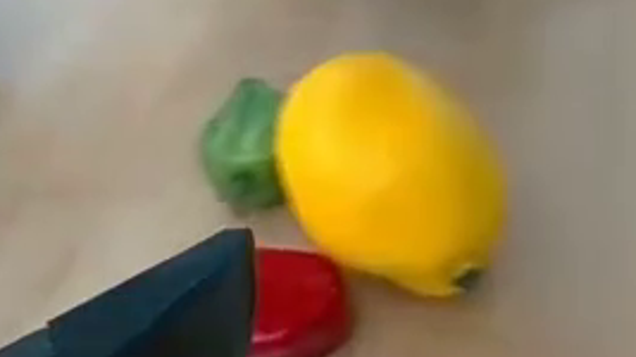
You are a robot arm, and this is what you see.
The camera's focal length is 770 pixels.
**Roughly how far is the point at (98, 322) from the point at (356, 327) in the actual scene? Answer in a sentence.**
From the point at (98, 322) to the point at (356, 327) it is 12.1 cm.

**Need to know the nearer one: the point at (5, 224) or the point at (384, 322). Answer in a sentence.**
Of the point at (5, 224) and the point at (384, 322), the camera is closer to the point at (384, 322).

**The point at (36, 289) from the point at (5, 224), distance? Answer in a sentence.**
The straight-line distance between the point at (36, 289) and the point at (5, 224) is 2.6 cm.

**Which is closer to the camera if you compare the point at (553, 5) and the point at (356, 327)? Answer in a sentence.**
Between the point at (553, 5) and the point at (356, 327), the one closer to the camera is the point at (356, 327).

